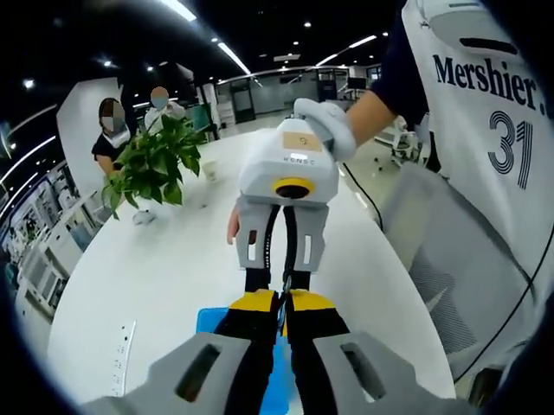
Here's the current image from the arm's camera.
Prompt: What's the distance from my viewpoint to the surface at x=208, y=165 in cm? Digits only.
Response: 71.5

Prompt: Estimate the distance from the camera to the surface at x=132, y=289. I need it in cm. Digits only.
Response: 32.1

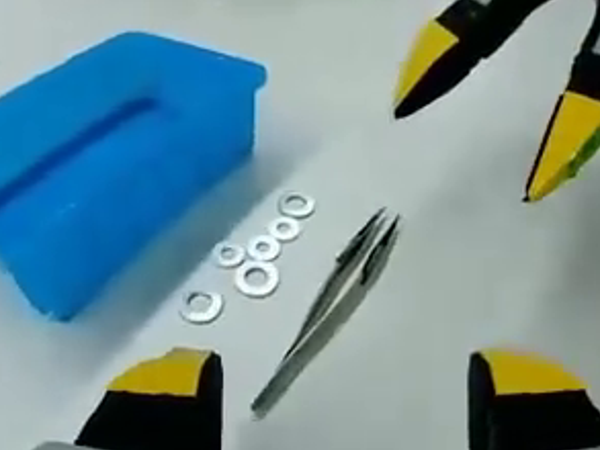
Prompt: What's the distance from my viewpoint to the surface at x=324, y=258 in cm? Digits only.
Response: 20.4

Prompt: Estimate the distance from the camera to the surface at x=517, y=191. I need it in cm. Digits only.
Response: 24.4

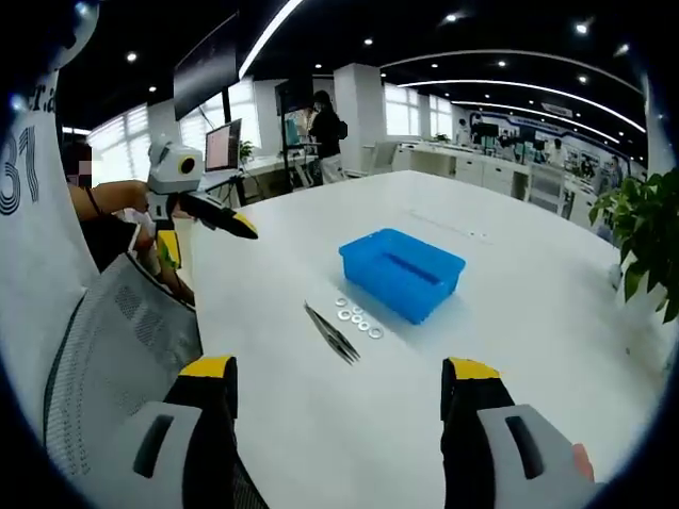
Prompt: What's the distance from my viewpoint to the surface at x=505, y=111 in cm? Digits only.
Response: 386.4

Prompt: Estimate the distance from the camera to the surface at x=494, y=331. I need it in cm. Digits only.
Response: 24.1

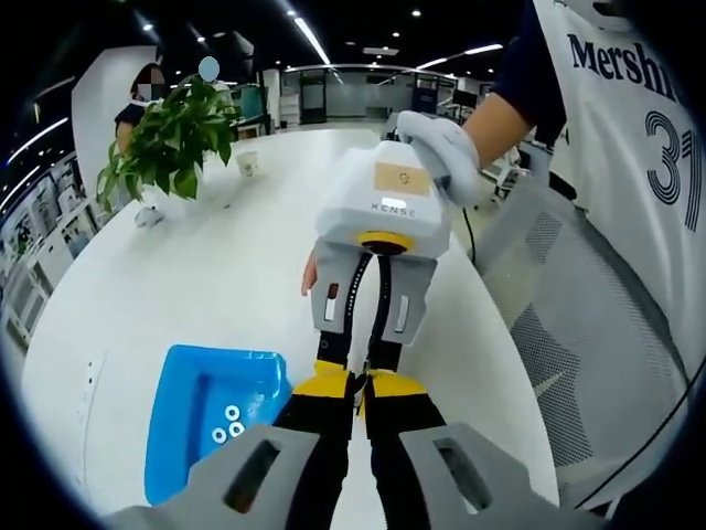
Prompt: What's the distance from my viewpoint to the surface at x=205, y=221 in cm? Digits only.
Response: 44.4

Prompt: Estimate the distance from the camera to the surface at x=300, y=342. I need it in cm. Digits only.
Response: 23.7

